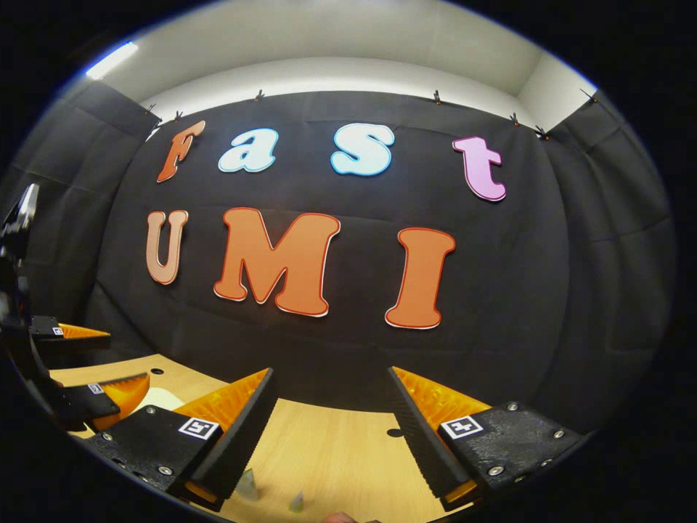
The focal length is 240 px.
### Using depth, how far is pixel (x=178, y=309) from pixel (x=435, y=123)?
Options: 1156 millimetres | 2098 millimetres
1156 millimetres

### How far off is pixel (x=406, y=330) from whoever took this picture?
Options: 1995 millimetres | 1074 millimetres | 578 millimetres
578 millimetres

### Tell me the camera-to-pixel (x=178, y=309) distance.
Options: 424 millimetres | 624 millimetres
624 millimetres

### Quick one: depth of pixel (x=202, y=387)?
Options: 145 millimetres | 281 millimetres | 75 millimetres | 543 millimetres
543 millimetres

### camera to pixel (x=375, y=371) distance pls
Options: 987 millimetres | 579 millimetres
579 millimetres

